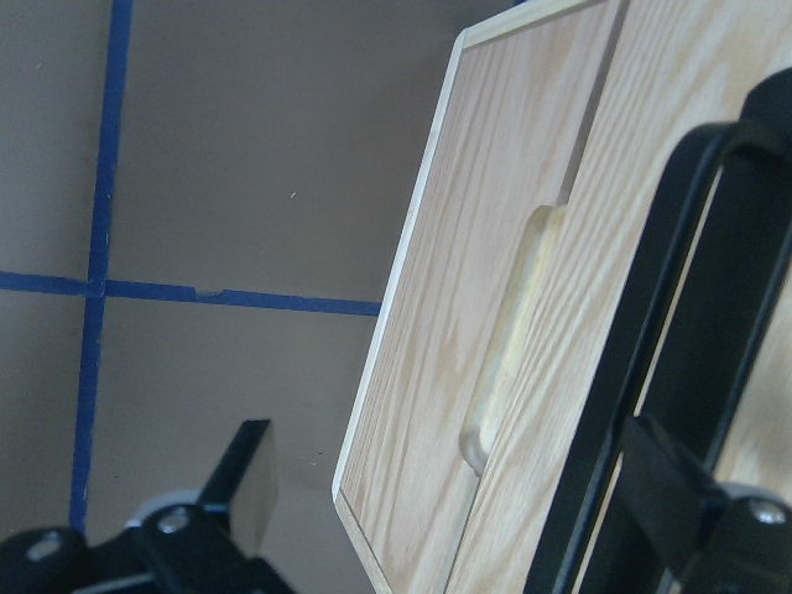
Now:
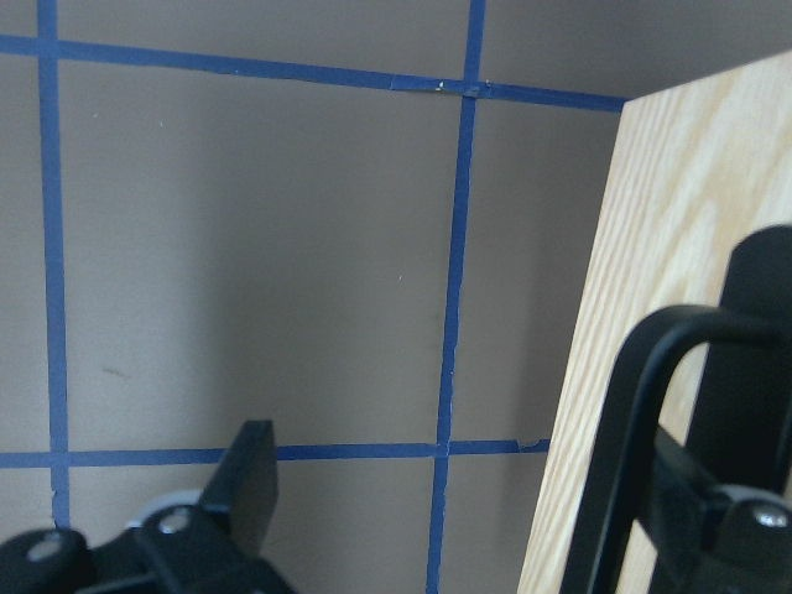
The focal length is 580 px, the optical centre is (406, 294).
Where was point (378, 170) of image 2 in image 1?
out of view
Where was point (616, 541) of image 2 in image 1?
moved
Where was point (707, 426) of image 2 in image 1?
moved
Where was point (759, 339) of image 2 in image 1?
moved
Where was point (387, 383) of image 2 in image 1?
[21, 197]
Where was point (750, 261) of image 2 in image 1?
moved
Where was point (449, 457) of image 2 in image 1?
[106, 299]
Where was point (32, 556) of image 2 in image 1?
on the gripper
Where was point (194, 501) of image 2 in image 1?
on the gripper
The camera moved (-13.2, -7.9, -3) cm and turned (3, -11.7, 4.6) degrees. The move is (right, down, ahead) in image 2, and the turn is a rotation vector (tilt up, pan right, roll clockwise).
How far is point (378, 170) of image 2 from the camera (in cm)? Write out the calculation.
Same point in image 1: out of view, so can't triangulate
Depth ≈ 35.8 cm
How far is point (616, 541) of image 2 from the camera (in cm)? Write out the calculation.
Same point in image 1: it moved, so can't triangulate
Depth ≈ 12.9 cm
